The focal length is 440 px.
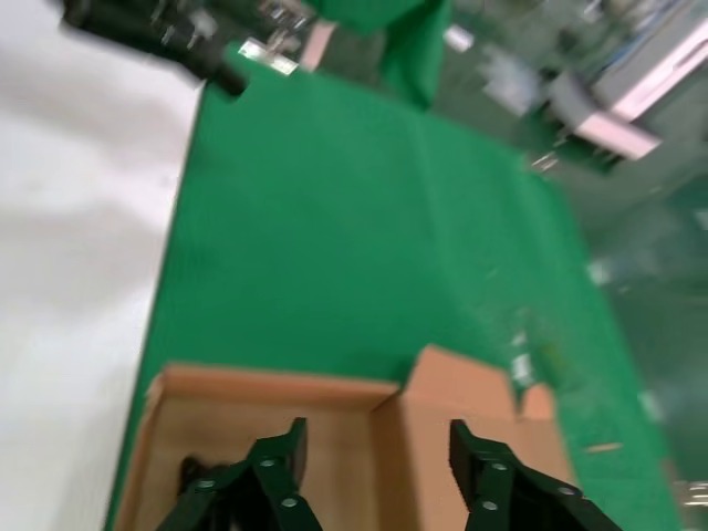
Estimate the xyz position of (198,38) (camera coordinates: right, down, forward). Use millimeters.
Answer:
(-112, -163, 305)

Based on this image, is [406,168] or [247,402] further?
[406,168]

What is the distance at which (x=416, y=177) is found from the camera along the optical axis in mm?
593

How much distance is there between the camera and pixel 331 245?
462 mm

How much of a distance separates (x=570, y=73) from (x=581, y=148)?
0.47 meters

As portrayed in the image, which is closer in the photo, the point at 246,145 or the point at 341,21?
the point at 246,145

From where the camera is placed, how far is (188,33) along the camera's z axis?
0.30m

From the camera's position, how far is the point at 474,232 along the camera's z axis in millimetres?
583

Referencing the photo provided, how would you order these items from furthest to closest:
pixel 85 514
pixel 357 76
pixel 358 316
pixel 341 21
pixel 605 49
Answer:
pixel 605 49 → pixel 357 76 → pixel 341 21 → pixel 358 316 → pixel 85 514

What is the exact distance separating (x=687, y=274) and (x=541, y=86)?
1.58 m

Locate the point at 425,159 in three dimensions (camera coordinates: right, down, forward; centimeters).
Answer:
(10.0, -15.7, 62.7)

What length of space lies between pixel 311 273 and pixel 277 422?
14.8 cm

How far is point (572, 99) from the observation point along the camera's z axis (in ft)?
8.48

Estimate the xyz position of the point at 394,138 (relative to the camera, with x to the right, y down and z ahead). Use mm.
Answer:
(54, -185, 620)

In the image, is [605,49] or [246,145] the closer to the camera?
[246,145]

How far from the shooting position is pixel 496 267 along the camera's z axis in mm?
564

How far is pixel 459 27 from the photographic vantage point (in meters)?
3.01

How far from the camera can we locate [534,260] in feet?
2.01

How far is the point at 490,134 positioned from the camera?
7.651ft

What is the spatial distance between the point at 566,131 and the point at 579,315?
8.329 ft

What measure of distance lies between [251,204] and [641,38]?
2.90 meters

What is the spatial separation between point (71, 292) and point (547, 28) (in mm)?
4574

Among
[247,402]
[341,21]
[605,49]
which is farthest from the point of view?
[605,49]
